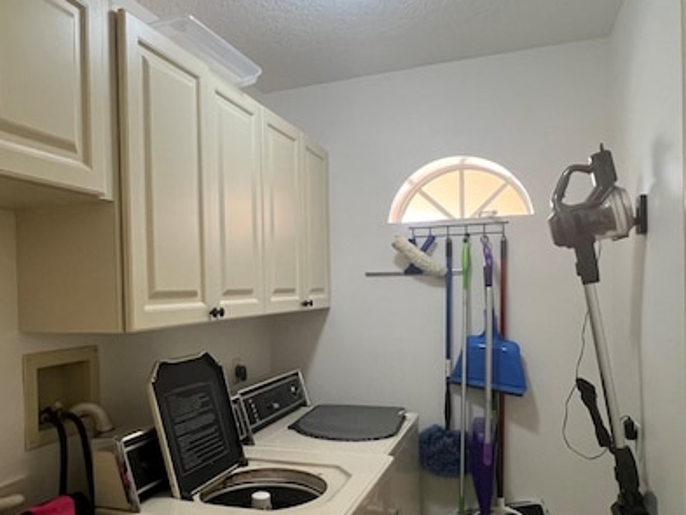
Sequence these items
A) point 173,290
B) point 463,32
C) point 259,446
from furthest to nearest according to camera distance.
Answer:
point 463,32 > point 259,446 > point 173,290

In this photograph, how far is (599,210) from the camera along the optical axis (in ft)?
5.57

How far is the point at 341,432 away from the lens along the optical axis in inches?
83.5

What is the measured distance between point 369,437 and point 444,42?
1.68 meters

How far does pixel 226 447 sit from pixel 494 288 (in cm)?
140

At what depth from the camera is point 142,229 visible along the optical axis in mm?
1315

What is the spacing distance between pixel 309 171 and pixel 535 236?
104 cm

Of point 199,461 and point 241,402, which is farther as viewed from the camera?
point 241,402

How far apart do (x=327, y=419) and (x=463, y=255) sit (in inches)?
37.9

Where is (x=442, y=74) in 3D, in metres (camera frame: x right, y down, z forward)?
(0.44, -0.84, 2.62)

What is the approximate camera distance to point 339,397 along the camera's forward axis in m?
2.66

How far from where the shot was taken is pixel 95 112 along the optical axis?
3.96 ft

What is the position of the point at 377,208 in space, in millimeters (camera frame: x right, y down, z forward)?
(156, -231, 2671)

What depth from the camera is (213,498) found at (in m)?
1.55

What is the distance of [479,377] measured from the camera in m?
2.38

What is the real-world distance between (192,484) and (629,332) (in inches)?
62.4

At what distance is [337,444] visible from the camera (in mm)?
1994

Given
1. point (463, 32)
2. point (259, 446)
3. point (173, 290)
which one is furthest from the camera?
point (463, 32)

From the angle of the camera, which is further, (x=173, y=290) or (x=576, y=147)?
(x=576, y=147)

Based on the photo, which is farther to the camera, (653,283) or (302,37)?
(302,37)

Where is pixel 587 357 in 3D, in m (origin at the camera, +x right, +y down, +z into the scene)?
(1.02, 0.43, 2.36)

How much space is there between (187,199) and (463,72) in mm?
1616

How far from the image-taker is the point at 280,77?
2.67 meters
